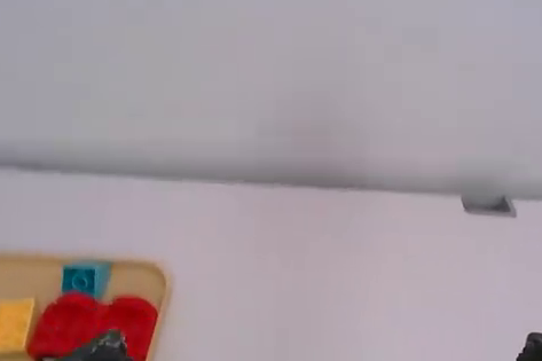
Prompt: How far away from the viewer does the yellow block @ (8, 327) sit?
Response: roughly 376 mm

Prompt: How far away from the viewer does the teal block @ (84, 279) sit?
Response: roughly 410 mm

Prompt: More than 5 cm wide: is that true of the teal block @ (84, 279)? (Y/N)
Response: N

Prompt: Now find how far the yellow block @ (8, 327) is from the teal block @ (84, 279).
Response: roughly 68 mm

